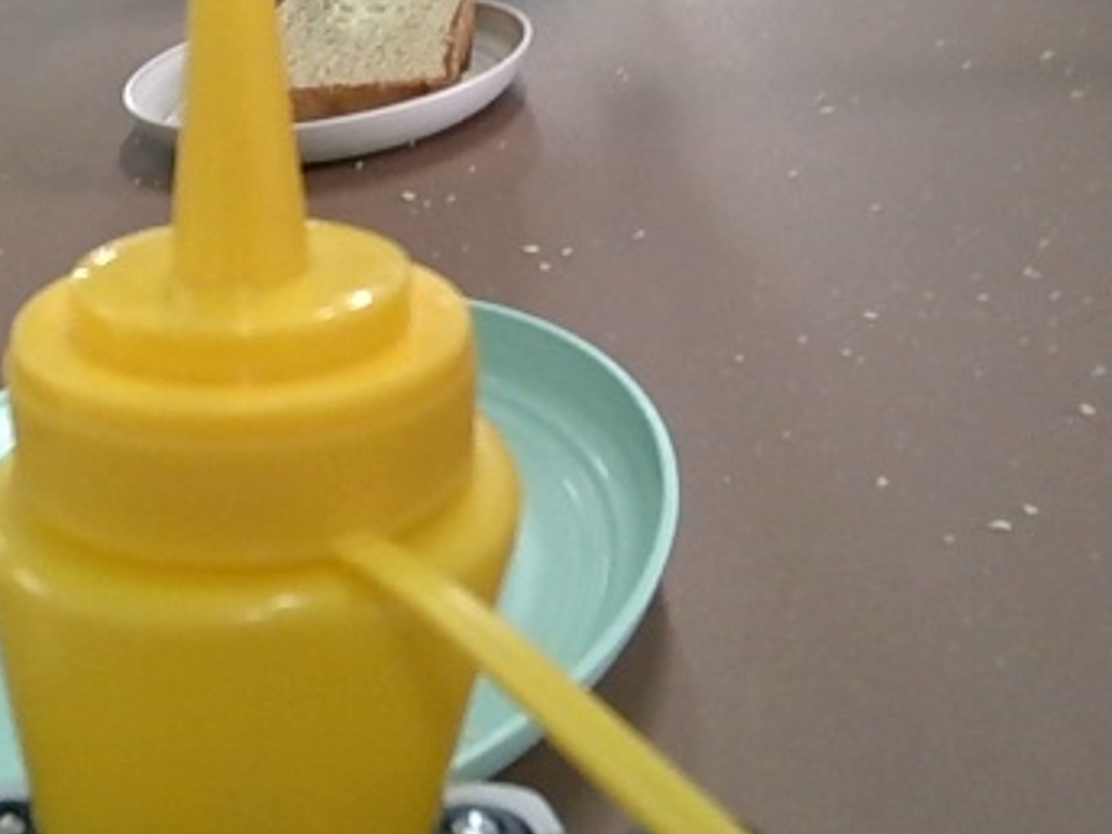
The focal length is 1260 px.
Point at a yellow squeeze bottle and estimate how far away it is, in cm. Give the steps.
Pixel: (247, 389)
Opposite edges: (16, 447), (511, 542)
Apparent span = √((511 - 16)² + (542 - 447)²) = 504 px
Real span ≈ 3.7 cm
Depth = focal length · real span / apparent span = 1260 · 3.7 / 504 = 9.2 cm
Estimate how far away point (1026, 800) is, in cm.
22.2
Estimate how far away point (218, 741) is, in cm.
8.6
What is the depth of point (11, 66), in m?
0.778
